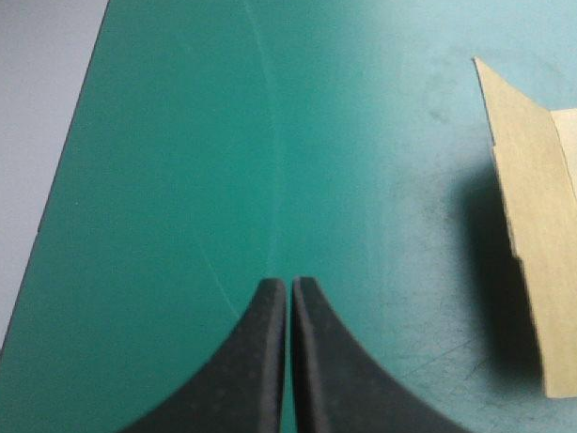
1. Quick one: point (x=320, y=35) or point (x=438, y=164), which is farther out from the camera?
point (x=320, y=35)
